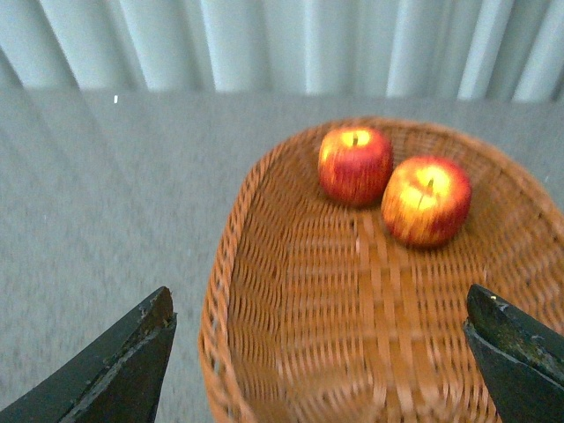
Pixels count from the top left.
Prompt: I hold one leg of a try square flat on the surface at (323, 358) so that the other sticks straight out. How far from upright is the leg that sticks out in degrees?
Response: 6 degrees

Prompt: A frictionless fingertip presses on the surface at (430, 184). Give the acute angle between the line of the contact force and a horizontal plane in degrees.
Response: 82 degrees

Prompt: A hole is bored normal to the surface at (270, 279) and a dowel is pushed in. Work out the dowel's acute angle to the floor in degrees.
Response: 34 degrees

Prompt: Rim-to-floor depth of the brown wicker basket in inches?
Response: 2.1 in

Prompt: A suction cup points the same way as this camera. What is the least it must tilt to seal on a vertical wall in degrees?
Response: 41 degrees

